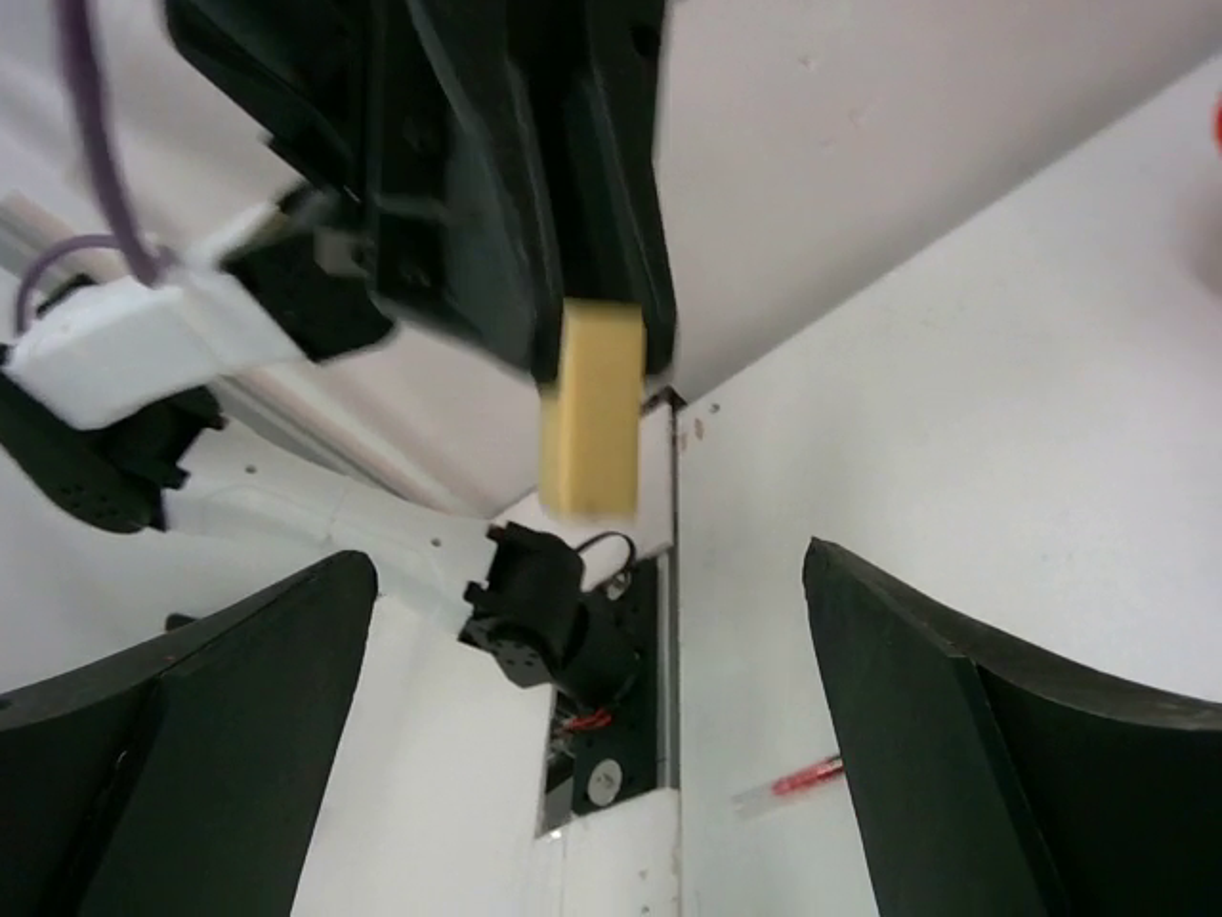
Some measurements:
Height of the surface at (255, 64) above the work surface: 395 mm.
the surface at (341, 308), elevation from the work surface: 328 mm.
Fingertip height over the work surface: 279 mm.
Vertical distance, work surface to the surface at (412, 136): 351 mm.
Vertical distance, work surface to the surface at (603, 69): 333 mm.
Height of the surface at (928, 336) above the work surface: 0 mm.
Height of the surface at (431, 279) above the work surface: 329 mm.
